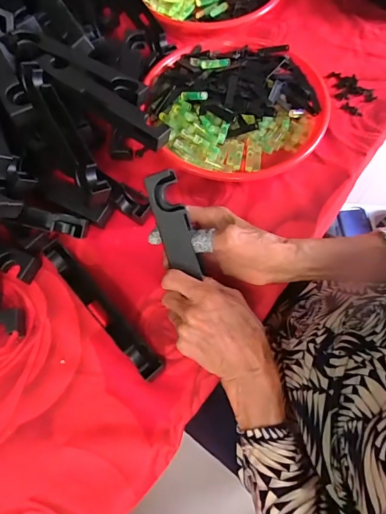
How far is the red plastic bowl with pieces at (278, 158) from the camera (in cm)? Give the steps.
Edge pixels: (146, 84), (326, 86)
True size ~ 24.4 cm
Size in pixels = sqrt((326 - 146)**2 + (86 - 84)**2) = 180 px
Focal length ~ 390 px
Distance from the camera = focal length * true size / size in pixels = 390 * 24.4 / 180 = 52.9 cm
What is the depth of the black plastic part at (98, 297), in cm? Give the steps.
Edge pixels: (51, 241), (158, 373)
True size ~ 18.7 cm
Size in pixels = sqrt((158 - 51)**2 + (373 - 241)**2) = 170 px
Distance from the camera = focal length * true size / size in pixels = 390 * 18.7 / 170 = 42.9 cm
